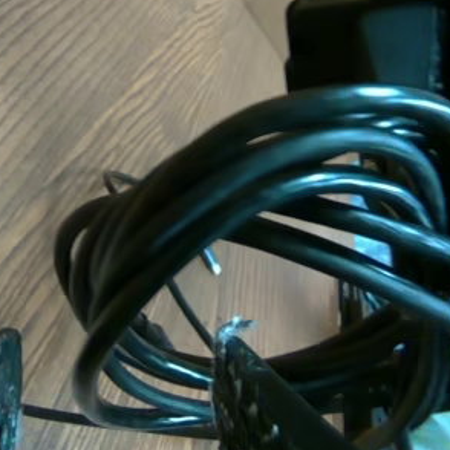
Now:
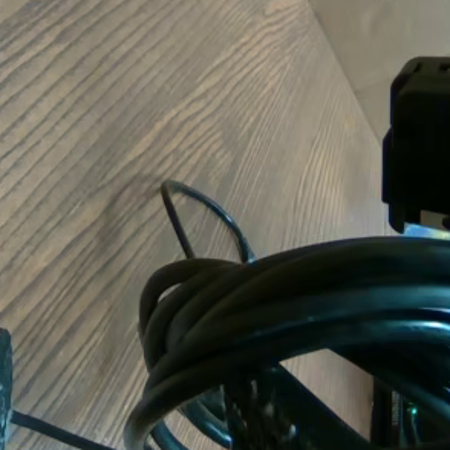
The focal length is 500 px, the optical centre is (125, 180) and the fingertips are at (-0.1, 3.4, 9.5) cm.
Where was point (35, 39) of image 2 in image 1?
out of view
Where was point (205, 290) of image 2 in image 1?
[108, 222]
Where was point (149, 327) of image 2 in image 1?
[71, 283]
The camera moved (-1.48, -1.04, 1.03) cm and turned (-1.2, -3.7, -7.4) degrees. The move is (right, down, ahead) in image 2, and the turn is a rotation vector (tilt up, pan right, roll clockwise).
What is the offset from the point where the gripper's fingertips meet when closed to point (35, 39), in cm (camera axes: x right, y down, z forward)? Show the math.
Match in image 1: out of view, so can't triangulate
Depth ≈ 28.7 cm
Right of the camera = (x - centre x) * depth / focal length = (35 - 125) * 28.7 / 500 = -5.2 cm
Down from the camera = (y - centre y) * depth / focal length = (39 - 180) * 28.7 / 500 = -8.1 cm
Offset = (right, down, depth) - fingertips = (-5.2, -8.1, 28.7) - (-0.1, 3.4, 9.5) = (-5.1, -11.5, 19.2) cm
If I closed now, would that point be between the fingertips? no
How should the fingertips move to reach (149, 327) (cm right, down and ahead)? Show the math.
Match in image 1: (71, 283)
Lens distortion: small
Without the rotation = (71, 283) rotated by (1.2, 3.7, 7.4) degrees = (92, 266)
Parallax in y = 266 - 327 = -61 px
Pixels from centre = 266 - 180 = 86 px
Depth = (focal length * move down - pixels from centre * move ahead) / parallax = (500 * (-1.04) - 86 * 1.03) / (-61) = (-520 - 88.58) / (-61) = -608.58 / (-61) = 10.0 cm
Right of the camera = (x - centre x) * depth / focal length = (149 - 125) * 10.0 / 500 = 0.5 cm
Down from the camera = (y - centre y) * depth / focal length = (327 - 180) * 10.0 / 500 = 2.9 cm
Offset = (right, down, depth) - fingertips = (0.5, 2.9, 10.0) - (-0.1, 3.4, 9.5) = (0.6, -0.5, 0.5) cm
If I closed now, would that point be between the fingertips? maybe
